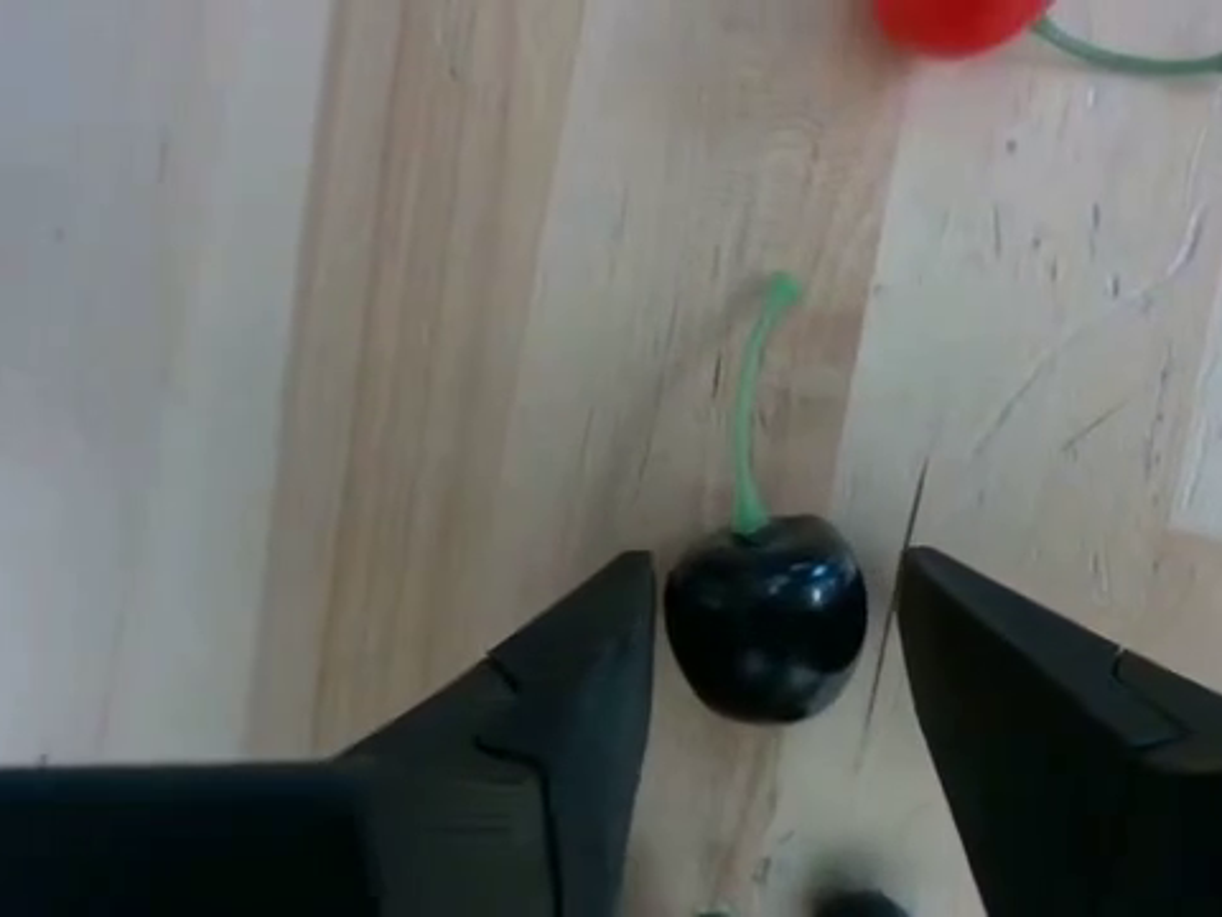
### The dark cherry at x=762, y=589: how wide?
0.9 inches

